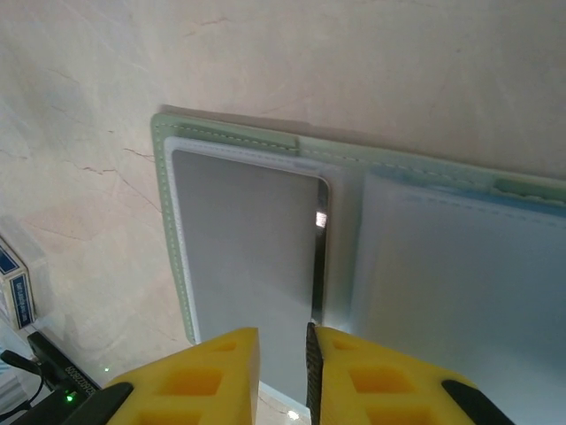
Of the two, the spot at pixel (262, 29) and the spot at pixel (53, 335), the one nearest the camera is the spot at pixel (262, 29).
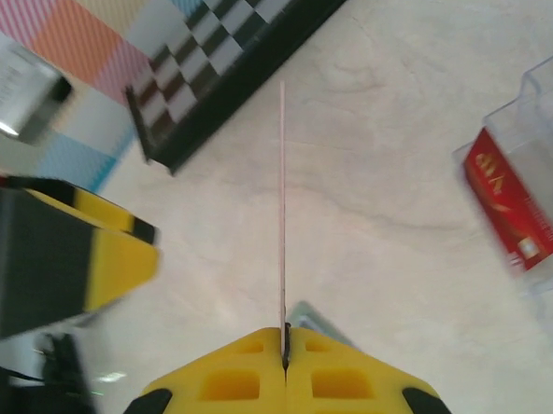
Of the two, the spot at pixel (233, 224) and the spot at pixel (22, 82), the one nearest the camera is the spot at pixel (22, 82).
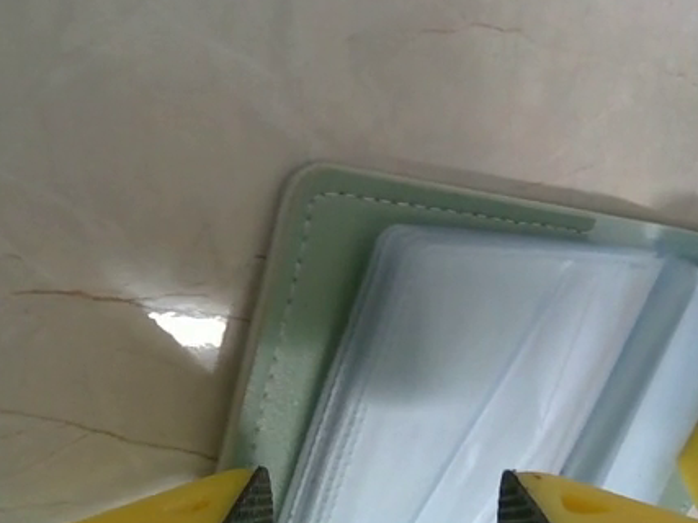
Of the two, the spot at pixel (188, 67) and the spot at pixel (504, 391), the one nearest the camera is the spot at pixel (188, 67).
